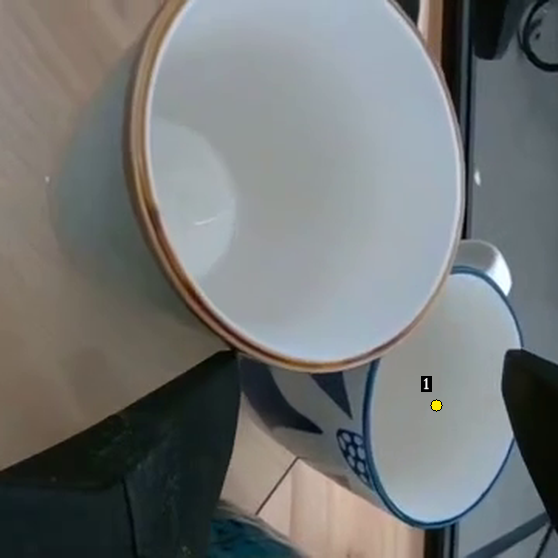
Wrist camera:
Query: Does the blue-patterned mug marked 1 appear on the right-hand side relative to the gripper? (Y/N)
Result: Y
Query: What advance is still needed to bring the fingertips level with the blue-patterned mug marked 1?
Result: 5.3 centimeters
